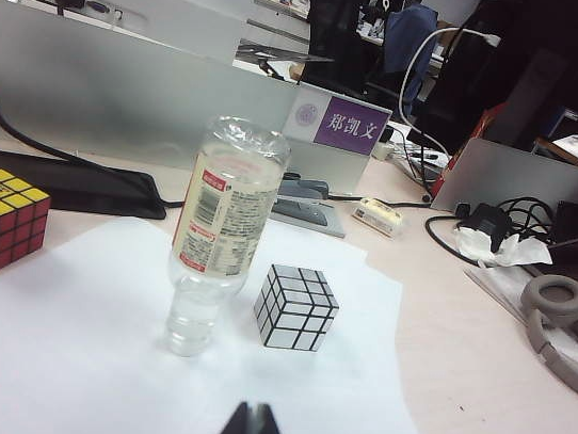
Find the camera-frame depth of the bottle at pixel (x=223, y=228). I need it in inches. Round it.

13 in

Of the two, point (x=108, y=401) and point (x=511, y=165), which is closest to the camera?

Point (x=108, y=401)

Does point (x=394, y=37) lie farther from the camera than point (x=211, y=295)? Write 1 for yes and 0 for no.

1

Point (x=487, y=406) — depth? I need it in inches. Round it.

20 in

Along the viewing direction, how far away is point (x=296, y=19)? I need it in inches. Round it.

160 in

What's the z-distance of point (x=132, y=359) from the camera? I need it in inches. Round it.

15 in

